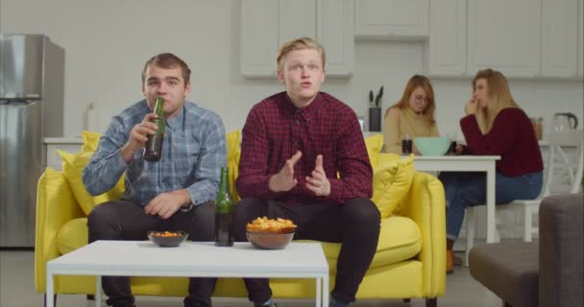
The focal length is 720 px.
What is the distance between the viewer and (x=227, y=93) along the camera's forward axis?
5.85 meters

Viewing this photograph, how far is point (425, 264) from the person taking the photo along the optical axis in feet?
8.61

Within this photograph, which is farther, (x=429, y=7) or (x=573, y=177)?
(x=429, y=7)

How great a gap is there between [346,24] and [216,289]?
3455mm

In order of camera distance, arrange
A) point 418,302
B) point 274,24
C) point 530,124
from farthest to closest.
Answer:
1. point 274,24
2. point 530,124
3. point 418,302

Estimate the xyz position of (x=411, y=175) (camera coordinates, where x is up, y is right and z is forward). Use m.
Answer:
(-0.08, 0.46, 2.82)

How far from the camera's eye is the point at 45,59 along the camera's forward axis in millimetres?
5188

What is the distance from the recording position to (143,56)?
229 inches

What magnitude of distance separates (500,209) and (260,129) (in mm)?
2034

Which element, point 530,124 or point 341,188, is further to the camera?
point 530,124

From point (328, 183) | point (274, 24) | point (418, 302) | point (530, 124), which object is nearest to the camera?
point (328, 183)

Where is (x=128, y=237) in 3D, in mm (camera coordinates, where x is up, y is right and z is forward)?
(-290, -565, 2500)

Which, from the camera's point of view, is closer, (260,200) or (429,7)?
(260,200)

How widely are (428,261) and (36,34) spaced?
12.9ft

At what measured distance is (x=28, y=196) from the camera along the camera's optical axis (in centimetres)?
512

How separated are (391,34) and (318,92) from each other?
10.1ft

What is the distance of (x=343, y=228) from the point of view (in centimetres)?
248

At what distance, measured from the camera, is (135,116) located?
2.73 meters

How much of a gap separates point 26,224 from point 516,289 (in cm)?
410

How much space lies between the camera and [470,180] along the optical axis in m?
4.09

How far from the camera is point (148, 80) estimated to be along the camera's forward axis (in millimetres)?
2660

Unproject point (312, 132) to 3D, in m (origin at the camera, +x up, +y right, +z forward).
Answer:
(0.08, 0.08, 2.65)

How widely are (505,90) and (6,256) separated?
10.8ft
